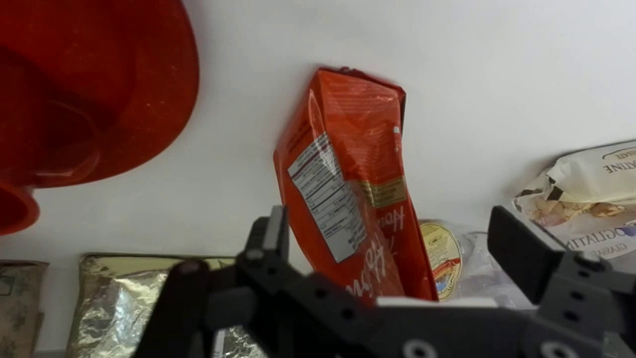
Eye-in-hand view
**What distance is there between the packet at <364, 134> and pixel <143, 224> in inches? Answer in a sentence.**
In the real scene, the packet at <364, 134> and pixel <143, 224> are separated by 10.9 inches, point to point.

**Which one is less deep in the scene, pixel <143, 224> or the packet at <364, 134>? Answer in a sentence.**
Of pixel <143, 224> and the packet at <364, 134>, the camera is closer to the packet at <364, 134>.

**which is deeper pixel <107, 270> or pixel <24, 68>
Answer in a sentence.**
Between pixel <107, 270> and pixel <24, 68>, the one lying at greater depth is pixel <107, 270>.

